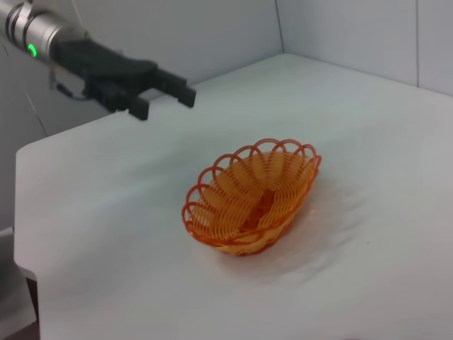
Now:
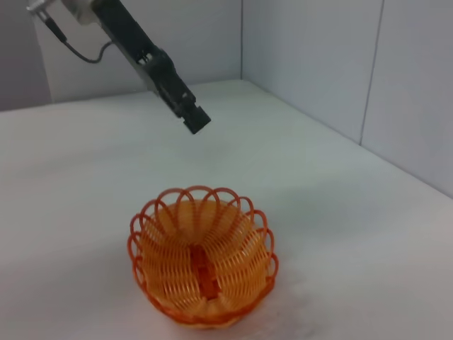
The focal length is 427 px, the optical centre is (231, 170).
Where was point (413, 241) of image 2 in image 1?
out of view
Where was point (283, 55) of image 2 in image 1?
[323, 19]
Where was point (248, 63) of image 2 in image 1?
[289, 36]
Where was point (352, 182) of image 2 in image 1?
[417, 121]
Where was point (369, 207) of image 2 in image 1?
[438, 140]
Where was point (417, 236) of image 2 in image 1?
out of view
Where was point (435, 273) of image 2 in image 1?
out of view
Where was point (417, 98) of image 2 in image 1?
out of view
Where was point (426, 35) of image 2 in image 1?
out of view
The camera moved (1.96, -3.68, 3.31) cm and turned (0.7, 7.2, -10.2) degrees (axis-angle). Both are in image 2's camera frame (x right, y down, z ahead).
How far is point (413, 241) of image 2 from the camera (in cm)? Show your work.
Same point in image 1: out of view, so can't triangulate
Depth ≈ 46.8 cm
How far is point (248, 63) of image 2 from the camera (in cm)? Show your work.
Same point in image 1: (289, 36)
Lens distortion: small
Without the rotation = (289, 36) rotated by (-0.7, -7.2, 10.2) degrees = (257, 51)
Disparity in y = 51 − 63 = -12 px
Pixels from centre = 51 − 170 = -119 px
Depth = (focal length × move down − pixels from centre × move ahead) ÷ disparity = (427 × (-3.68) − (-119) × 3.31) ÷ (-12) = (-1571.36 − (-393.89)) ÷ (-12) = -1177.47 ÷ (-12) = 98.1 cm
